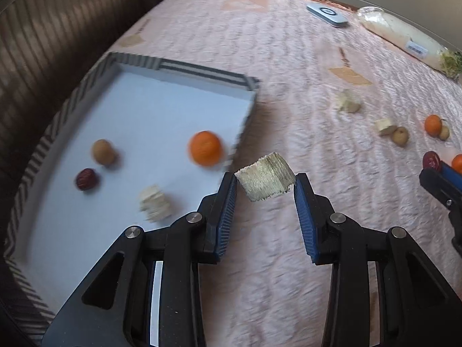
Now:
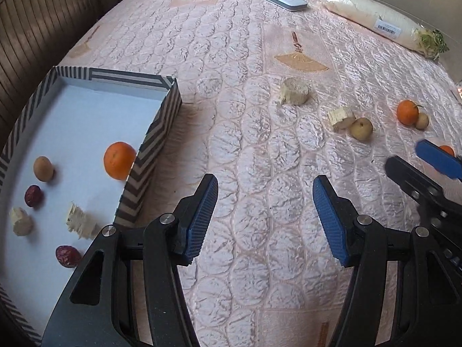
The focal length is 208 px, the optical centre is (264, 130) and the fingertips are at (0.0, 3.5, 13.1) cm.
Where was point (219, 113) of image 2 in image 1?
[291, 113]
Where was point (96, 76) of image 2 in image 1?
[166, 67]
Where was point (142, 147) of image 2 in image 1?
[240, 136]
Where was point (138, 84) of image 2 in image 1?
[215, 80]
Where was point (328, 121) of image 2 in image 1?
[375, 128]
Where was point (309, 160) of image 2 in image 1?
[363, 157]
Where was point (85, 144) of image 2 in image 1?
[155, 131]
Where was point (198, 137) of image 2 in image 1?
[275, 133]
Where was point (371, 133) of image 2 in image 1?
[407, 140]
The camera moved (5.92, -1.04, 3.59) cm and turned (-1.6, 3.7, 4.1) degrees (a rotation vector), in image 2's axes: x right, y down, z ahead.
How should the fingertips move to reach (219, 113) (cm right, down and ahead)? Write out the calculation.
Same point in image 1: (291, 113)
Lens distortion: small
Corrected for the turn = (291, 113) rotated by (1.6, -3.7, -4.1) degrees = (276, 106)
Disparity in x = 276 - 219 = 57 px
Pixels from centre = 276 - 264 = 12 px
Depth = (focal length * move right - pixels from centre * move ahead) / disparity = (208 * 5.92 - 12 * 3.59) / 57 = (1231.36 - 43.08) / 57 = 1188.28 / 57 = 20.8 cm
Right of the camera = (x - centre x) * depth / focal length = (219 - 264) * 20.8 / 208 = -4.5 cm
Down from the camera = (y - centre y) * depth / focal length = (113 - 130) * 20.8 / 208 = -1.7 cm
Offset = (right, down, depth) - fingertips = (-4.5, -1.7, 20.8) - (0.0, 3.5, 13.1) = (-4.5, -5.2, 7.7) cm
Is that point where the fingertips would close? no
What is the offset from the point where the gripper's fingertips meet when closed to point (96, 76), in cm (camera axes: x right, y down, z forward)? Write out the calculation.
Same point in image 1: (166, 67)
Lens distortion: too large to triangulate
Estimated depth: about 17.9 cm
Right of the camera: about -19.7 cm
Down from the camera: about -6.3 cm
Offset = (right, down, depth) - fingertips = (-19.7, -6.3, 17.9) - (0.0, 3.5, 13.1) = (-19.7, -9.8, 4.8) cm
Is that point where the fingertips would close? no
